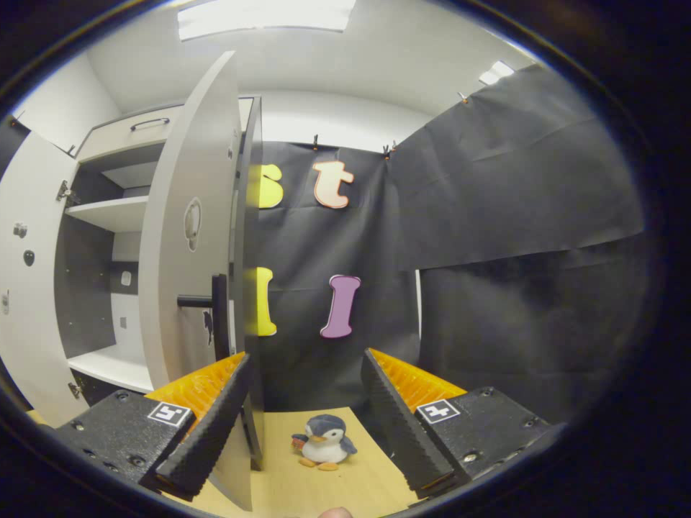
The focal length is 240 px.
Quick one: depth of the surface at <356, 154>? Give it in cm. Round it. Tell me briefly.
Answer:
The depth of the surface at <356, 154> is 116cm.
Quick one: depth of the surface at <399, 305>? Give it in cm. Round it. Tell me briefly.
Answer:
The depth of the surface at <399, 305> is 105cm.
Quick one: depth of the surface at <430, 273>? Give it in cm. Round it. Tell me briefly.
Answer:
The depth of the surface at <430, 273> is 86cm.
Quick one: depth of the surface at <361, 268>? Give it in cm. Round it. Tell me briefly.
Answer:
The depth of the surface at <361, 268> is 104cm.
